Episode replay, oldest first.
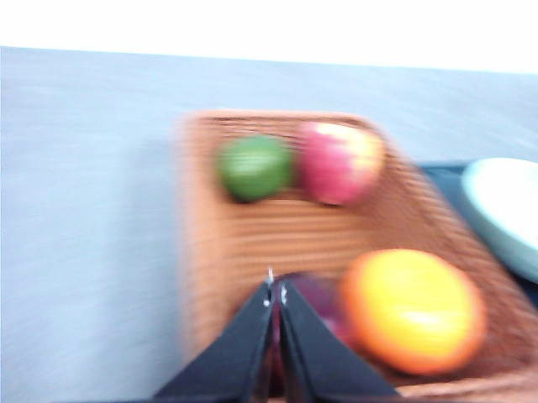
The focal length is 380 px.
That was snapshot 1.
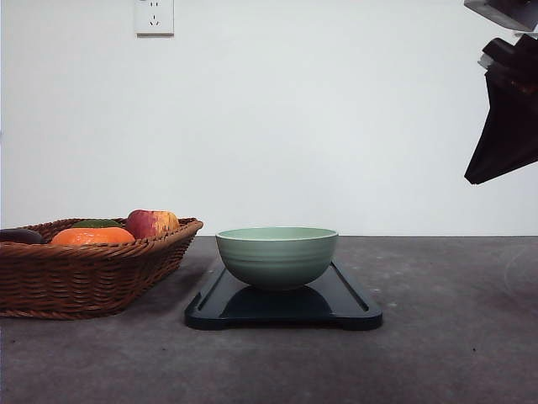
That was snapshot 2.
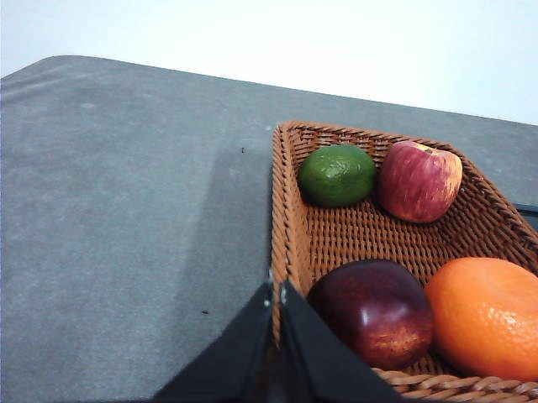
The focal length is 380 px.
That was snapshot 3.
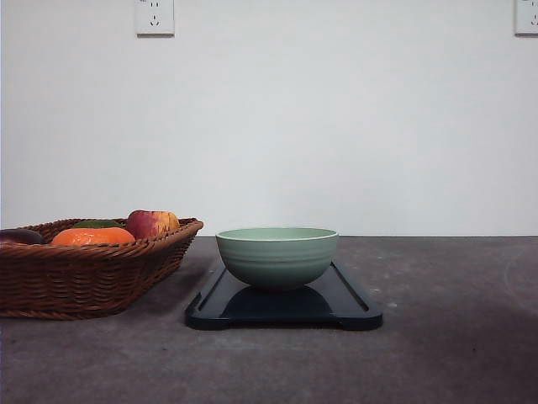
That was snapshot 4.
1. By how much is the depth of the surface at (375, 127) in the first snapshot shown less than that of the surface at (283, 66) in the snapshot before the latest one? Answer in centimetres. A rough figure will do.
31 centimetres
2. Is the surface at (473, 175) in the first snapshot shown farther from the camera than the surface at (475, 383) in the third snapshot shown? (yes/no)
yes
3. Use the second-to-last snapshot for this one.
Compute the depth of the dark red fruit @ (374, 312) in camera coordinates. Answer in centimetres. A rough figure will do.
19 centimetres
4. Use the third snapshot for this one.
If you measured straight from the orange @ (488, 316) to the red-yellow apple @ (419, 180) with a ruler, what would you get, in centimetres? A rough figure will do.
15 centimetres
